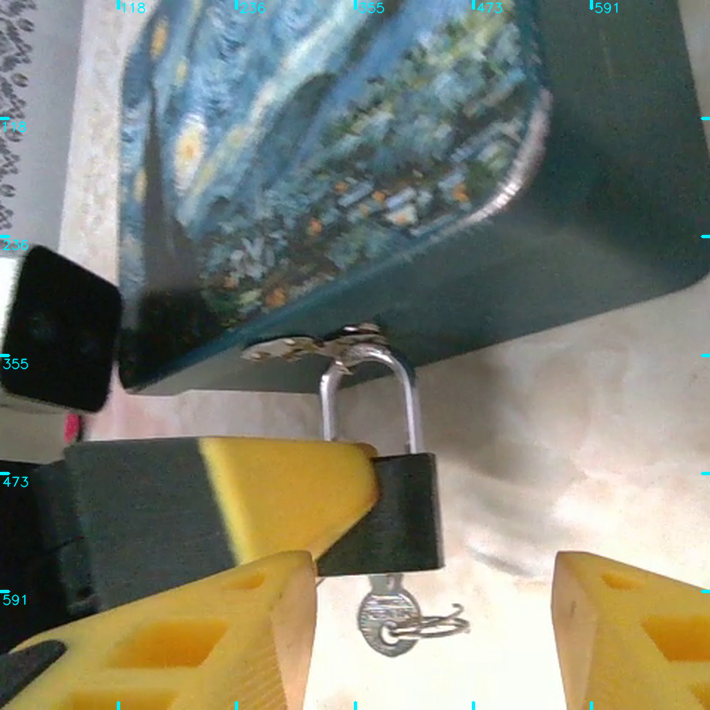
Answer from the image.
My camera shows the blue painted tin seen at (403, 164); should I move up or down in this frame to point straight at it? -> up
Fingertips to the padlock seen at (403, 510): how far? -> about 2in
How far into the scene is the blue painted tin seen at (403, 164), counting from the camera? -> about 4in
